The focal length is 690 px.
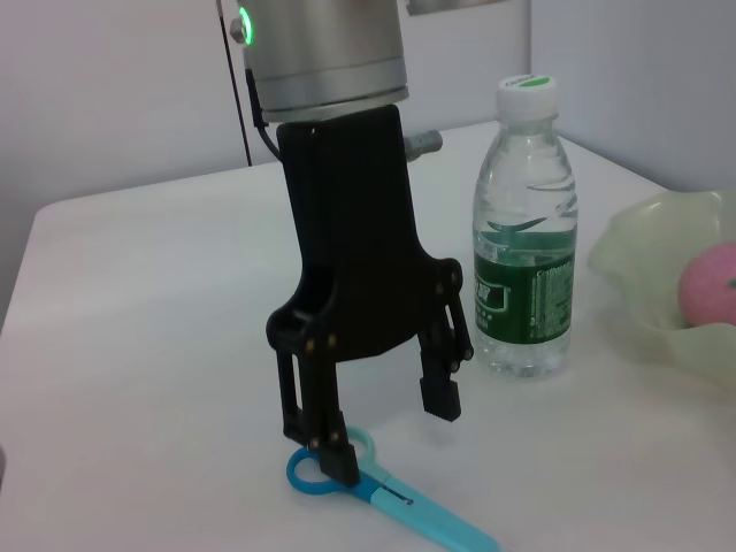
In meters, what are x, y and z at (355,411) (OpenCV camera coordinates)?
(-0.012, 0.081, 0.422)

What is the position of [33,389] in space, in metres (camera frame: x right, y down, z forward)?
(-0.229, 0.075, 0.471)

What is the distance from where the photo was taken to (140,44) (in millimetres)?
754

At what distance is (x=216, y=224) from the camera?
0.69 metres

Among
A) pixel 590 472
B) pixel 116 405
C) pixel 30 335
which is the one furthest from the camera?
pixel 30 335

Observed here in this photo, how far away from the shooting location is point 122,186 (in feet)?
2.69

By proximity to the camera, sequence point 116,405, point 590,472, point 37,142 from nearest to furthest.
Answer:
point 590,472 → point 116,405 → point 37,142

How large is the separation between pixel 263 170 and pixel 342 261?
569 millimetres

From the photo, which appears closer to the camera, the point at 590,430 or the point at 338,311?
the point at 338,311

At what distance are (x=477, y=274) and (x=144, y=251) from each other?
14.22 inches

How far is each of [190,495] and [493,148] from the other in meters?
0.25

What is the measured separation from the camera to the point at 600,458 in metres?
0.37

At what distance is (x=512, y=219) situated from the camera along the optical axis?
0.39 metres

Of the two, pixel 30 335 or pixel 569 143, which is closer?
pixel 30 335

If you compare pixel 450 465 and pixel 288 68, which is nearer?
pixel 288 68

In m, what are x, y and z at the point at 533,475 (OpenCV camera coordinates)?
(0.082, 0.103, 0.365)

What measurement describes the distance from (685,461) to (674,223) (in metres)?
0.21

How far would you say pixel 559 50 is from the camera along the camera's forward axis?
0.80 meters

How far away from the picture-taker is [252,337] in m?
0.51

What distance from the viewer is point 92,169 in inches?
31.54

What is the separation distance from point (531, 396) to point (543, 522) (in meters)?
0.10

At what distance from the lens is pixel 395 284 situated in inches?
11.57

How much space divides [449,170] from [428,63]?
16.5 centimetres
